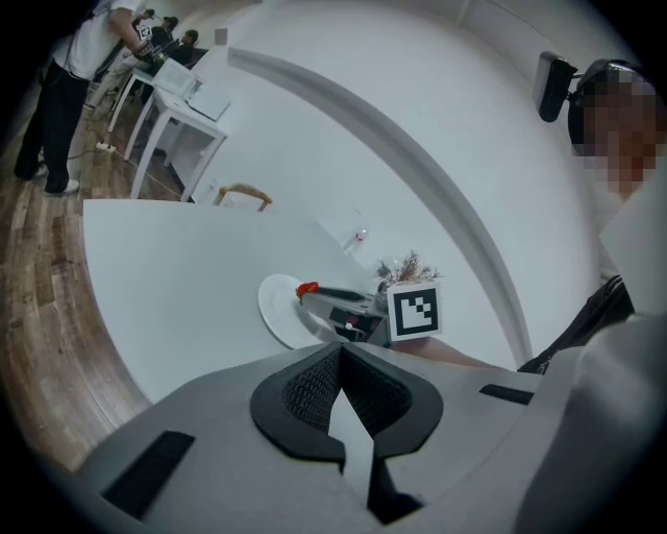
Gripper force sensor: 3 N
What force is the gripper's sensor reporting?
3 N
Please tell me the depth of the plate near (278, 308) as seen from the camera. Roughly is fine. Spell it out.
Two hundred twenty millimetres
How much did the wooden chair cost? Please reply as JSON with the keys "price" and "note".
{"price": null, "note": "The price of the chair can't be told from a photo."}
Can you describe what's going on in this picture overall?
A fisheye view from a gripper looks across a white table in a bright, white-walled room with a wooden floor. Another gripper with a black-and-white square marker is near a white dish, and a person wearing head-mounted gear is at the right. More people and tables with laptops can be seen in the background.
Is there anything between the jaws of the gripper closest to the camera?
No, the nearest gripper's jaws don't appear to be holding anything.
